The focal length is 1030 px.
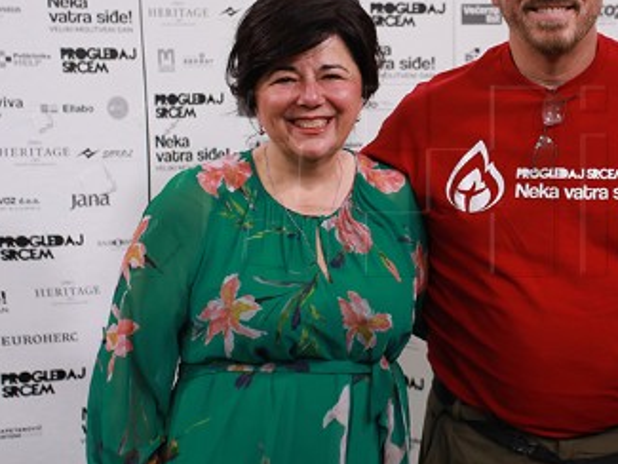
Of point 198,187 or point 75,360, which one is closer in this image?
point 198,187

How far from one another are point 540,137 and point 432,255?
1.00 ft

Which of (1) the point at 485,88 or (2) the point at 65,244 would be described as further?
(2) the point at 65,244

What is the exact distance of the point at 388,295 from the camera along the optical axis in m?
1.70

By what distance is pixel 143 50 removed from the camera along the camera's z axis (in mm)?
2774

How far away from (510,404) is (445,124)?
522 mm

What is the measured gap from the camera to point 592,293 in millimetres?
1745

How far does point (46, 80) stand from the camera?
109 inches

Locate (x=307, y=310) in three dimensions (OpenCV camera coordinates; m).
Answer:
(0.00, 0.12, 1.64)

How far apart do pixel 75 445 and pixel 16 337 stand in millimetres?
329

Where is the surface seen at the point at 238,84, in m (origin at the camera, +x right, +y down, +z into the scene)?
(-0.11, -0.25, 1.75)

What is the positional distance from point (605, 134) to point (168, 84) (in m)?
1.36

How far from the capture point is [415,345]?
2.85 meters

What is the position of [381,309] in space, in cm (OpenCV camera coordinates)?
(12, 13, 169)

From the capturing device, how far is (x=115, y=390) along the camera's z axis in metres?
1.66

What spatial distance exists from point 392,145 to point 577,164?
0.36m

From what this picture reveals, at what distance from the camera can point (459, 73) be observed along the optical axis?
6.45 ft

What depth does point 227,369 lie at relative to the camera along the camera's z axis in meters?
1.68

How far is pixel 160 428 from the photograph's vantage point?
67.5 inches

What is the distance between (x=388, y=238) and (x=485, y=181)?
0.21 metres

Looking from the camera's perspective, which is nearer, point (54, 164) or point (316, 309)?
point (316, 309)
